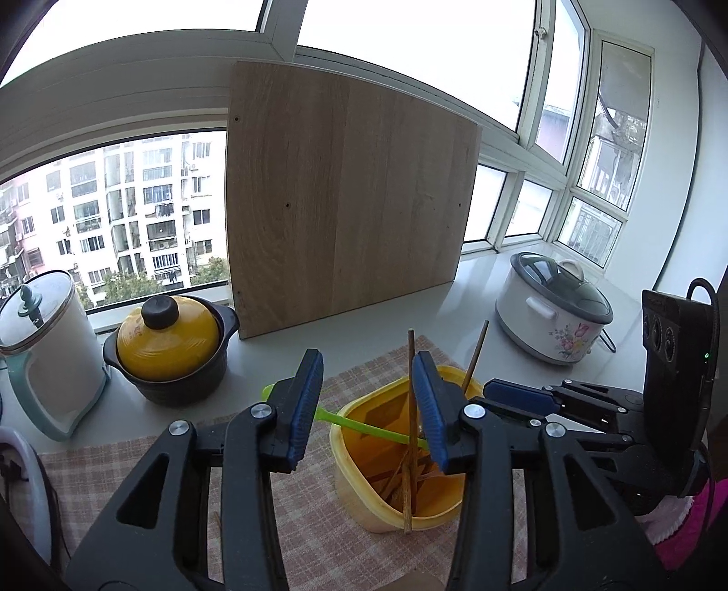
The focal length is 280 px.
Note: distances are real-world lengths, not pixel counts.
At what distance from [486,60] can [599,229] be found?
1.222m

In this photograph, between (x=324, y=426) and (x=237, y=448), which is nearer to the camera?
(x=237, y=448)

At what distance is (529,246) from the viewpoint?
1.235 m

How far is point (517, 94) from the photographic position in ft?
2.355

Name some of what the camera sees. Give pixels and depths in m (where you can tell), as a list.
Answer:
- white rice cooker (550, 309): 0.424 m
- white kettle (46, 345)
- pink checked cloth (114, 468)
- green plastic spoon (364, 428): 0.186 m
- yellow-lidded black pot (167, 345): 0.255 m
- wooden board (346, 196): 0.427 m

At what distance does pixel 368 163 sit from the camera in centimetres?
42.4

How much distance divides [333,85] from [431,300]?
48.1cm

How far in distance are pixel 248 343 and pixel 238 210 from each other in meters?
0.208

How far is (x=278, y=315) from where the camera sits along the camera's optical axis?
1.450 ft

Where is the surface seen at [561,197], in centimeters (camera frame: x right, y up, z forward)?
(114.2, 52.5, 128.3)

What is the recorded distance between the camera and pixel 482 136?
0.602 meters

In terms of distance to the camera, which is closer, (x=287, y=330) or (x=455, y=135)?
(x=287, y=330)

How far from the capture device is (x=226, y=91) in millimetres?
266

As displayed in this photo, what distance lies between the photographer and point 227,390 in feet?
1.081

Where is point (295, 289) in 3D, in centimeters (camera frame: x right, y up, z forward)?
(-11.3, -0.4, 44.3)

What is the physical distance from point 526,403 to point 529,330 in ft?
1.229

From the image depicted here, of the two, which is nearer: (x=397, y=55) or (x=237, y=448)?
(x=237, y=448)

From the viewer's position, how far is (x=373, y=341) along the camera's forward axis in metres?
0.476
